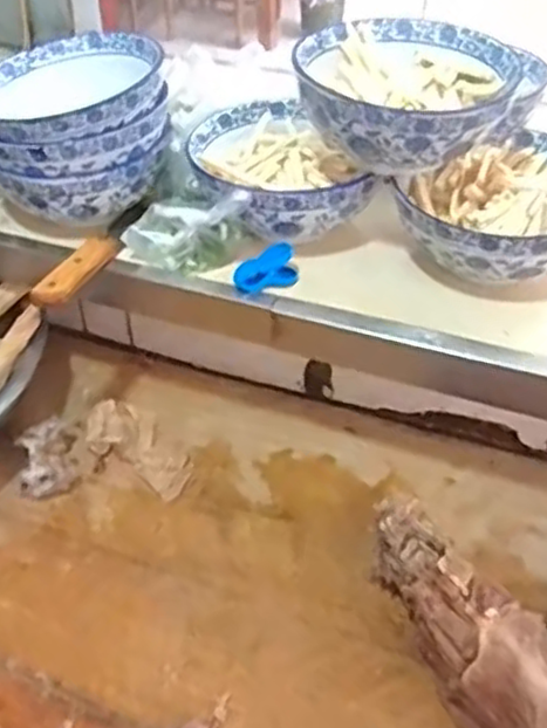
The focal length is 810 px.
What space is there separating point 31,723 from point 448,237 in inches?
20.61

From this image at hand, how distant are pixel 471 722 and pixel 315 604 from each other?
6.08 inches

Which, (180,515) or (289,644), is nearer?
(289,644)

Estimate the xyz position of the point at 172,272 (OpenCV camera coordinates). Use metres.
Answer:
(-0.097, -0.089, 0.769)

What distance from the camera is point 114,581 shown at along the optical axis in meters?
0.766

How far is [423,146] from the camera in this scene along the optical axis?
0.646 meters

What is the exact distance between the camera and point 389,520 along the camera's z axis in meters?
0.688

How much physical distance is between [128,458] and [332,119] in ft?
1.343

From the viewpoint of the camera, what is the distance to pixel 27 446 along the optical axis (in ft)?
2.731

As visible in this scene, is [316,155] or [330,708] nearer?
[330,708]

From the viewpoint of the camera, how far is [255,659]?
71.0 centimetres

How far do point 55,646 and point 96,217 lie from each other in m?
0.399

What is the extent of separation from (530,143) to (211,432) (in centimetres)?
44.1

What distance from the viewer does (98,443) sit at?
2.819 feet

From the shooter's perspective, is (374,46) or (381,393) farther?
(381,393)

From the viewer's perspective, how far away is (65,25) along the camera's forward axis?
0.835m

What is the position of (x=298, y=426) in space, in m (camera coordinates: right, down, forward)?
(0.026, 0.067, 0.893)

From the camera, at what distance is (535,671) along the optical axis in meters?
0.624

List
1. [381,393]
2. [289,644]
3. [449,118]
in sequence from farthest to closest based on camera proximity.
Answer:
1. [381,393]
2. [289,644]
3. [449,118]

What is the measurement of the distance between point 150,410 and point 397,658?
35.8cm

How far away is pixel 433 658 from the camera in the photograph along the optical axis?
2.246 feet

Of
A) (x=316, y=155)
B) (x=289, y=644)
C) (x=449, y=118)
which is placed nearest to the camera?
(x=449, y=118)

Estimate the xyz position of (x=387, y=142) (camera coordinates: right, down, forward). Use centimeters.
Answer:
(9.2, -18.0, 64.4)
